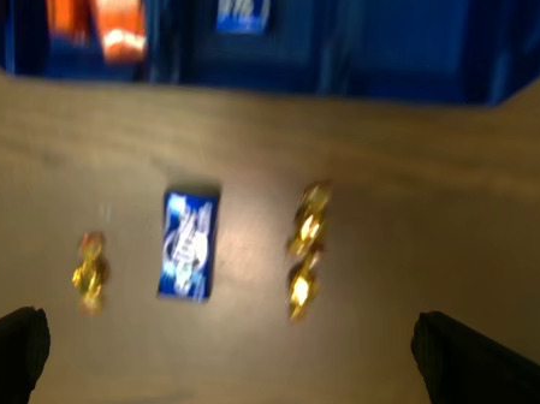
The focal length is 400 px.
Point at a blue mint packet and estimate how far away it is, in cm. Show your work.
Position in the image: (243, 0)
Opposite edges: (218, 1), (270, 2)
Apparent size = sqrt((270 - 218)**2 + (2 - 1)**2) = 52 px
Physical size ~ 3.3 cm
Distance from the camera = focal length * physical size / apparent size = 400 * 3.3 / 52 = 25.4 cm
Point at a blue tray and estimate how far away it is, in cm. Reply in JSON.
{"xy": [395, 85], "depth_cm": 26.0}
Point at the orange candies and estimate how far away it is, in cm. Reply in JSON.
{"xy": [99, 6], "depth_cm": 24.0}
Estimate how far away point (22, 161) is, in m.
0.292
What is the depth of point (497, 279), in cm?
29.8
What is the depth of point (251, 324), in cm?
30.9
